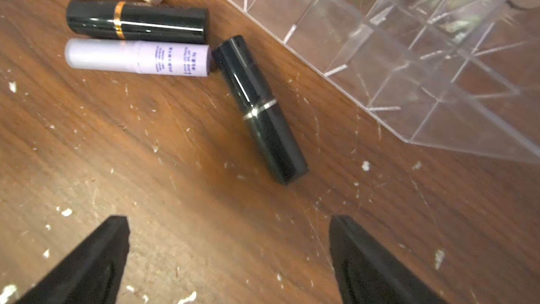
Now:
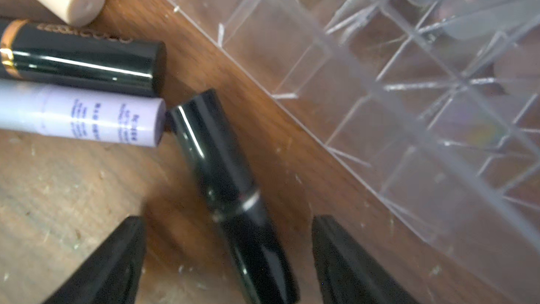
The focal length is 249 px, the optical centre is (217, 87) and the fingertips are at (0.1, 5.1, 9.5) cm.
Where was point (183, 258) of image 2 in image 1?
[226, 157]
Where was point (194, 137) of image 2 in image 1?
[231, 65]
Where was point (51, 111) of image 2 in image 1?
[143, 54]
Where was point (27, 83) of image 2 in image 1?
[126, 41]
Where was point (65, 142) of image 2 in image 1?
[146, 82]
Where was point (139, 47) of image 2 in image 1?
[194, 12]
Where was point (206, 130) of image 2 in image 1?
[237, 57]
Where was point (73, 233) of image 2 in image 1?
[153, 141]
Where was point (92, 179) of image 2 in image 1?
[164, 105]
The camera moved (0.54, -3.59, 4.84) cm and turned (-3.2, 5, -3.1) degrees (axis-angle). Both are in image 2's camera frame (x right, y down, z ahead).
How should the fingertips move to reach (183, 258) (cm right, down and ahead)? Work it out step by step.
Same point in image 1: (226, 157)
Lens distortion: small
With the camera's turn undone = (226, 157) rotated by (3.2, -5, 3.1) degrees = (201, 142)
Parallax in y = 142 − 258 = -116 px
Pixels from centre = 142 − 87 = 55 px
Depth = (focal length × move down − pixels from centre × move ahead) / parallax = (249 × (-3.59) − 55 × 4.84) / (-116) = (-893.91 − 266.2) / (-116) = -1160.11 / (-116) = 10.0 cm
Right of the camera ≈ -1.4 cm
Down from the camera ≈ 6.4 cm
From the fingertips = (right, down, depth) − fingertips = (-1.4, 6.4, 10.0) − (0.1, 5.1, 9.5) = (-1.5, 1.3, 0.5) cm
Would the fingertips close on that exact spot? maybe
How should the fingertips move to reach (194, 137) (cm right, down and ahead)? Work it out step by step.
Same point in image 1: (231, 65)
Lens distortion: small
With the camera's turn undone = (231, 65) rotated by (3.2, -5, 3.1) degrees = (211, 51)
Parallax in y = 51 − 137 = -86 px
Pixels from centre = 51 − 87 = -36 px
Depth = (focal length × move down − pixels from centre × move ahead) / parallax = (249 × (-3.59) − (-36) × 4.84) / (-86) = (-893.91 − (-174.24)) / (-86) = -719.67 / (-86) = 8.4 cm
Right of the camera = (x − centre x) × depth / focal length = (194 − 217) × 8.4 / 249 = -0.8 cm
Down from the camera = (y − centre y) × depth / focal length = (137 − 87) × 8.4 / 249 = 1.7 cm
From the fingertips = (right, down, depth) − fingertips = (-0.8, 1.7, 8.4) − (0.1, 5.1, 9.5) = (-0.9, -3.4, -1.1) cm
Would the fingertips close on that exact spot? no
